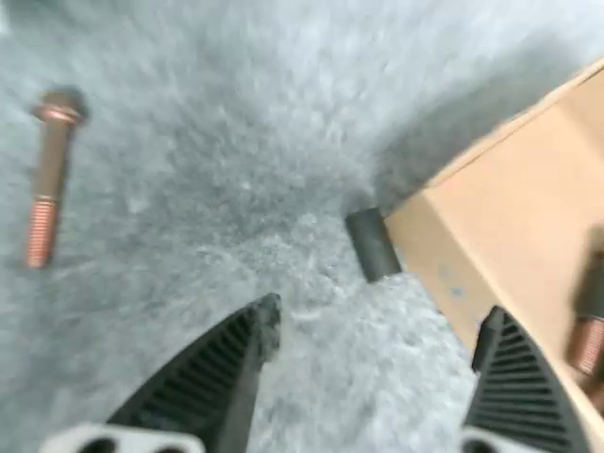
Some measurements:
Query: How much distance separates the camera from the box @ <491, 227>?
Result: 9.2 inches
Query: How much distance separates the camera from pixel <34, 360>?
Result: 6.8 inches
Query: How much distance separates the camera from the black sleeve @ <372, 244>?
Result: 8.0 inches
Query: How much distance separates the camera from pixel <461, 310>?
Result: 7.9 inches
Query: How much distance separates the camera from pixel <384, 187>?
Result: 8.9 inches
Query: How much distance separates the camera from pixel <69, 14>?
Result: 8.2 inches
Query: Who is nearer to the camera, pixel <433, 239> or pixel <362, 102>?
Result: pixel <433, 239>
